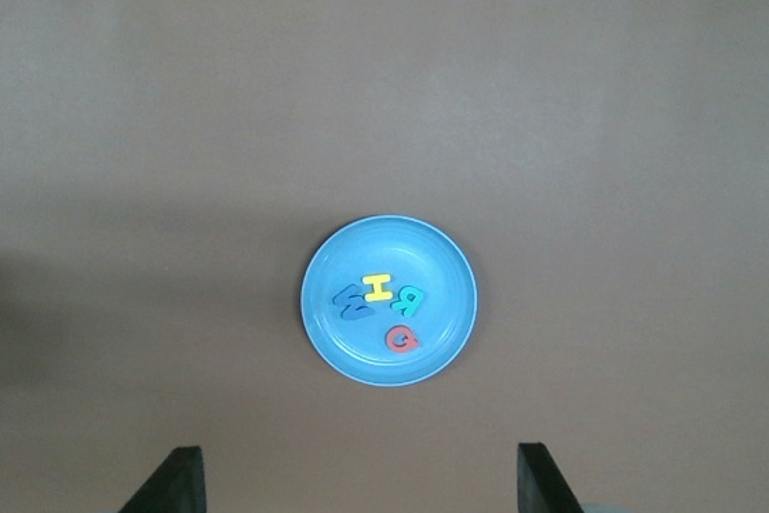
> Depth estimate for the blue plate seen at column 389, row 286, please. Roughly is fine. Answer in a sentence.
From the lens, the blue plate is about 0.61 metres away.
